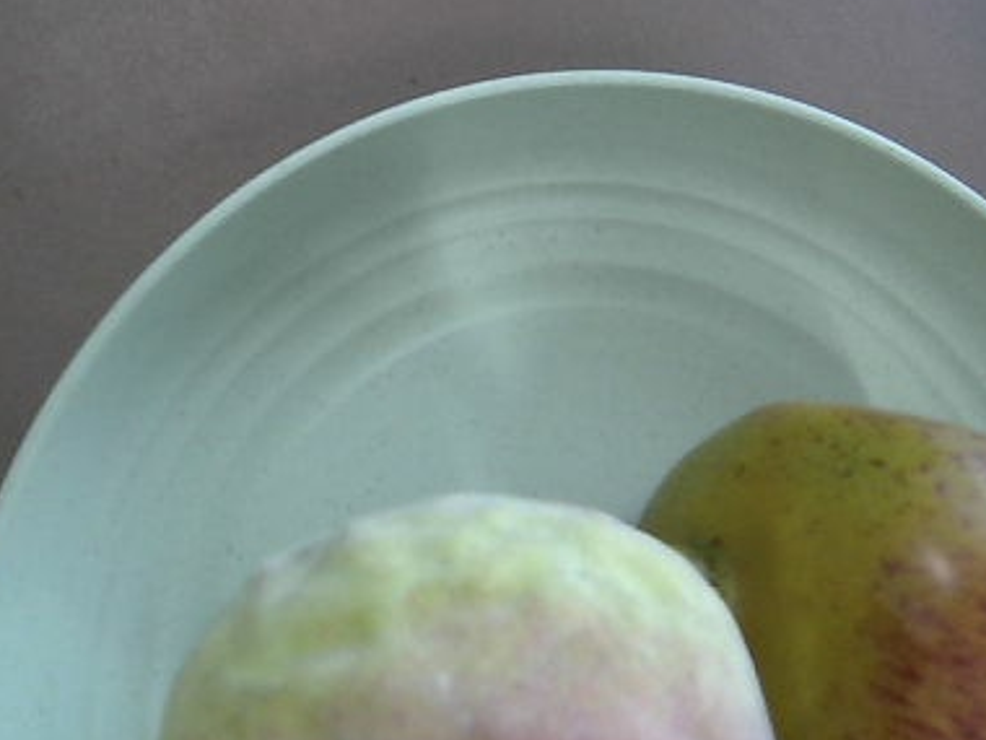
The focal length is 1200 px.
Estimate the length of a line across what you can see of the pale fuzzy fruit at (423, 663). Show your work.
Physical size ≈ 7.0 cm
Edges: (188, 663), (751, 663)
Size in the image = 751 - 188 = 563 px
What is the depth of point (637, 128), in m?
0.226
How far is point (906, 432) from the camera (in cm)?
17.9
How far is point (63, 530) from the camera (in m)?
0.195
